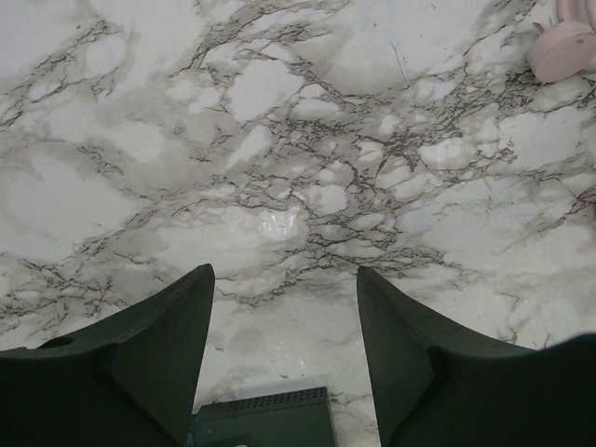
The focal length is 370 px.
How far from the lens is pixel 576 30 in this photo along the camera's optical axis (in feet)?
0.727

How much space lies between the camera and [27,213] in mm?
290

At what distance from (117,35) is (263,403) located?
0.302 metres

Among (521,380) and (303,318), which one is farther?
(303,318)

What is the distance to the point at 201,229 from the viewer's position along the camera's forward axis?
0.921 ft

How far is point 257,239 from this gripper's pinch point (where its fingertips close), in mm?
132

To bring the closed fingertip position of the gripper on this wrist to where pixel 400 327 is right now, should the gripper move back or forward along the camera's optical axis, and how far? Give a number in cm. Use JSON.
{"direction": "back", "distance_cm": 6.4}

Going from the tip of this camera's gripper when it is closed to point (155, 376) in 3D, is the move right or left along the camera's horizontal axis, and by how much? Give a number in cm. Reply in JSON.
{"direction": "left", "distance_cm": 2.9}

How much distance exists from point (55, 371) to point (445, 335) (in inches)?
2.82

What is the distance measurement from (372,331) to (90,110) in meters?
0.281

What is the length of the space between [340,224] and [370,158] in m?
0.054

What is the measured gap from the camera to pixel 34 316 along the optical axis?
0.959ft

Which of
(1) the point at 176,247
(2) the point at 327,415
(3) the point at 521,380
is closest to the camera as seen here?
(3) the point at 521,380

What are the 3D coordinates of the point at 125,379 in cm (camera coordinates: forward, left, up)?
(7.4, 3.6, -3.1)

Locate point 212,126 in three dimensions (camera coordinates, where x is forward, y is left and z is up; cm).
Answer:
(27.8, 6.7, 7.8)

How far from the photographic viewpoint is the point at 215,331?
0.927 ft

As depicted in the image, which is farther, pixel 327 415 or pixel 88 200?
pixel 88 200

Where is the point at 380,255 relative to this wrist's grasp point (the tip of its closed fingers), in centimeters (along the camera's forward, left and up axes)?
(12.3, -6.6, -0.2)

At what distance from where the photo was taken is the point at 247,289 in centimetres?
28.0

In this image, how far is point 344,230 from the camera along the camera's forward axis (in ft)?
0.897

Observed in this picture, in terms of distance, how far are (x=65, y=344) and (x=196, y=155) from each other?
0.223m

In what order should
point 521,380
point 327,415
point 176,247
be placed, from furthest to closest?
point 176,247 → point 327,415 → point 521,380

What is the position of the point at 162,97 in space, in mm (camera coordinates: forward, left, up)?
(279, 107, 101)

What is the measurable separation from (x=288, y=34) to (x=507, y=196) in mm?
201

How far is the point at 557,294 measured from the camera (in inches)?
10.42

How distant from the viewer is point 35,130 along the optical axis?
28.7cm

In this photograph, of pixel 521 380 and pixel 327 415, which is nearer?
pixel 521 380
